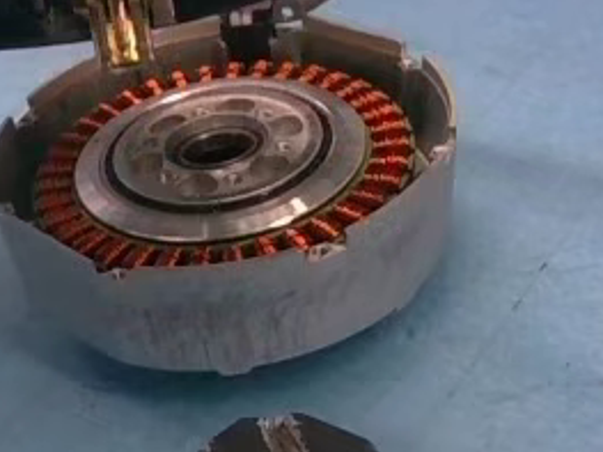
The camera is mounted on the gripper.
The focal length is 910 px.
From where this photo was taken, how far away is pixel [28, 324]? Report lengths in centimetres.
Pixel [28, 324] sits about 20.2 centimeters away.
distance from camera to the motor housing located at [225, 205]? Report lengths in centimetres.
Estimated at 18.2 centimeters.
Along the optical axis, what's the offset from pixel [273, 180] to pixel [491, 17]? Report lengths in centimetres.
Just about 10.5 centimeters.
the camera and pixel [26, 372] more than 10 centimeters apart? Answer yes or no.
yes
